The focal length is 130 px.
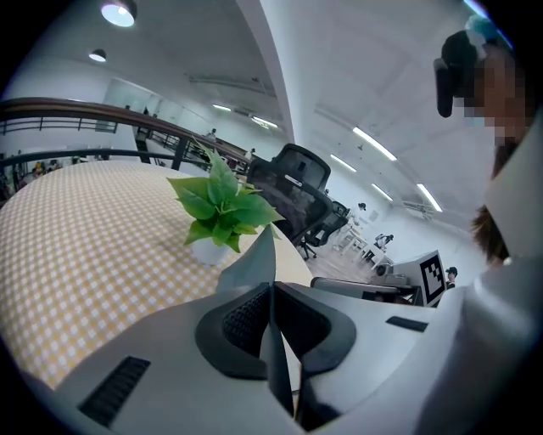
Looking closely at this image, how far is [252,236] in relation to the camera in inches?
17.57

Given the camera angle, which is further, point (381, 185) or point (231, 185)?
point (381, 185)

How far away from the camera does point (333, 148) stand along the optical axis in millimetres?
4330

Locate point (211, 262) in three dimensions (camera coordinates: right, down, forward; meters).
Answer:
(-0.125, 0.092, 0.247)

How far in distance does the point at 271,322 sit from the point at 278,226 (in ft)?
2.318

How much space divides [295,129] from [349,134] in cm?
194.1

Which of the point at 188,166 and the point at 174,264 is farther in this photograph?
the point at 188,166

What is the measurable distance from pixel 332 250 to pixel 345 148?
3686mm

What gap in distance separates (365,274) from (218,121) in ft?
26.049

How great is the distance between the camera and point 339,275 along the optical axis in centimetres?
219.1

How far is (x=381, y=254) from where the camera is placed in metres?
3.488

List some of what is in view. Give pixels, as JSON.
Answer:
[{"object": "grey cover", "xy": [254, 265]}]

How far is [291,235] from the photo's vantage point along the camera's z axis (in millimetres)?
787

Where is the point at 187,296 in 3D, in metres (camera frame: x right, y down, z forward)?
(-0.138, 0.129, 0.168)

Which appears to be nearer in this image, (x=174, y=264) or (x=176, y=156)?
(x=174, y=264)

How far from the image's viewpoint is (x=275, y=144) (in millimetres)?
4768

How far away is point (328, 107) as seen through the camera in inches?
103.60

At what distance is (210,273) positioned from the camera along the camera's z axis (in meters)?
0.233
